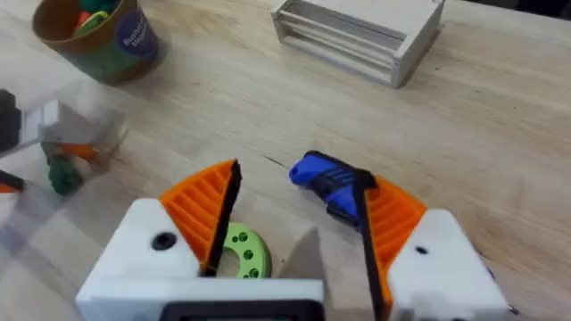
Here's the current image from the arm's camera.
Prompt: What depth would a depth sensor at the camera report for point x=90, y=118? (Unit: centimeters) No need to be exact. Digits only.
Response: 47

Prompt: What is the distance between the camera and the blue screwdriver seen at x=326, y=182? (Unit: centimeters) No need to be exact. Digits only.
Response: 28

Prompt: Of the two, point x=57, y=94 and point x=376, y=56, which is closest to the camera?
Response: point x=376, y=56

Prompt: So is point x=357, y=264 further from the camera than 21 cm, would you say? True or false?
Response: True

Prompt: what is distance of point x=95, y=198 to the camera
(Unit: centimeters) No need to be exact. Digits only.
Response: 41

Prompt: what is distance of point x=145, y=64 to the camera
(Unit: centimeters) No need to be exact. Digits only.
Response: 49

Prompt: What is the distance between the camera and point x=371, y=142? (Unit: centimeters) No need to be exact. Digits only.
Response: 37

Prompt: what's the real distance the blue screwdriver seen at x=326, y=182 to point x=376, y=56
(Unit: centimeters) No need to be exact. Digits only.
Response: 20

